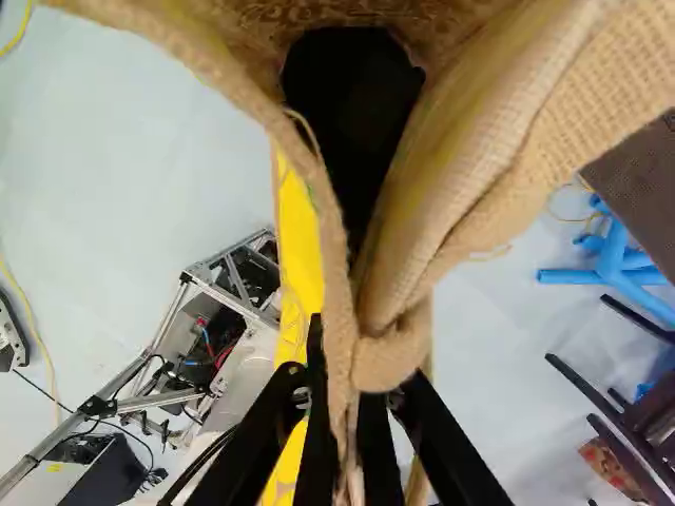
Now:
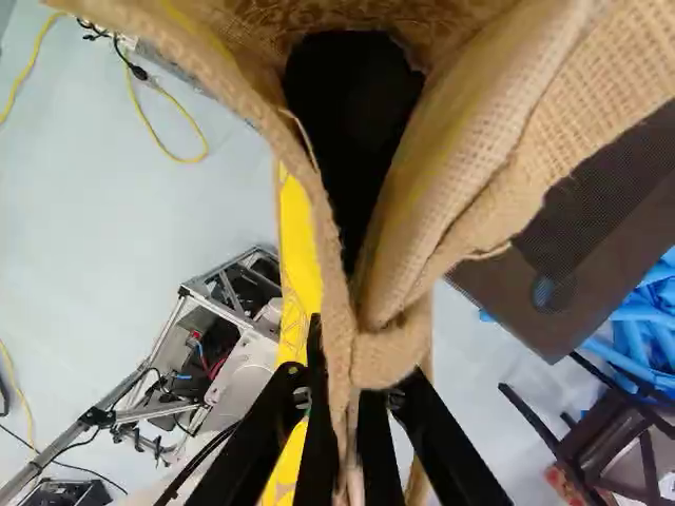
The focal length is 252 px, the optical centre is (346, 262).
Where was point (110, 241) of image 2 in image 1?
[133, 180]
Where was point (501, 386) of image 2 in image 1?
[549, 356]
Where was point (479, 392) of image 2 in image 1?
[523, 362]
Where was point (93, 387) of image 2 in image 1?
[117, 339]
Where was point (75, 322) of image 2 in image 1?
[97, 269]
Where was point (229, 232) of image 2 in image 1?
[262, 171]
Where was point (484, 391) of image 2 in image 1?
[530, 361]
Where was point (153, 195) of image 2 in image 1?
[179, 126]
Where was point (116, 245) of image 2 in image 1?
[140, 184]
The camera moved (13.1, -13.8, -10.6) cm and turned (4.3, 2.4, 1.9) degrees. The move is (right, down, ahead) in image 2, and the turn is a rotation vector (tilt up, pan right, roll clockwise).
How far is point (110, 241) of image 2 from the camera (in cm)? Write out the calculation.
Same point in image 1: (133, 180)
Lens distortion: small
Without the rotation = (133, 180) rotated by (-4.3, -2.4, -1.9) degrees = (117, 205)
Parallax in y = 205 - 241 = -36 px
Pixels from centre = 205 - 262 = -57 px
Depth = (focal length × move down - pixels from centre × move ahead) / parallax = (252 × (-13.8) - (-57) × (-10.6)) / (-36) = (-3477.6 - 604.2) / (-36) = -4081.8 / (-36) = 113.4 cm
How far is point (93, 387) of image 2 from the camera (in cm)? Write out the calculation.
Same point in image 1: (117, 339)
Lens distortion: too large to triangulate
Estimated depth ≈ 132.9 cm
